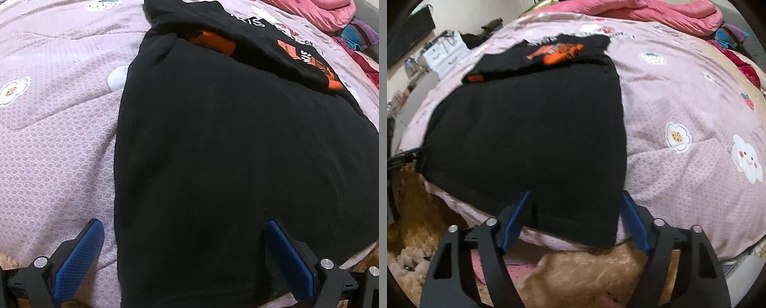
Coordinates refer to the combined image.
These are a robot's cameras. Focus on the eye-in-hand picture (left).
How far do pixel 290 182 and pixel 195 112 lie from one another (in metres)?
0.085

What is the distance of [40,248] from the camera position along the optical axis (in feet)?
0.255

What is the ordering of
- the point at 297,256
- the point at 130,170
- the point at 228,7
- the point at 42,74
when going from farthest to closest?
the point at 228,7 > the point at 42,74 > the point at 130,170 > the point at 297,256

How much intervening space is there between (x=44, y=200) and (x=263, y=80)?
0.224 m

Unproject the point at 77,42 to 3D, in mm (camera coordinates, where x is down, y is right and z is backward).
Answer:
(-124, -119, -166)

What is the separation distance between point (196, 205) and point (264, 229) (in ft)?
0.157

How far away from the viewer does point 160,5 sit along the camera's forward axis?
232 mm

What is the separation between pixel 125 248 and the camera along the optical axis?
0.295ft

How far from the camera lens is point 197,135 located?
0.120 metres

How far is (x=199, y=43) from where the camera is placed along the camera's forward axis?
8.15 inches

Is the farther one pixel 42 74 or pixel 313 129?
pixel 313 129

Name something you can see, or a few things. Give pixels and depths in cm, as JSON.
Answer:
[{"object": "pink quilt", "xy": [22, 161], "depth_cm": 9.3}]

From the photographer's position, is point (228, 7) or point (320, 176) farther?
point (228, 7)

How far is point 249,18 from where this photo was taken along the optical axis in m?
0.344

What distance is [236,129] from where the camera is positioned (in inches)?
5.31

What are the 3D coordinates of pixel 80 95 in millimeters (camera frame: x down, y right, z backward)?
(-44, -79, -125)

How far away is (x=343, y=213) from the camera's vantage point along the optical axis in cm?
13.9

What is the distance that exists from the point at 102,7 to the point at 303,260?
38.1 cm
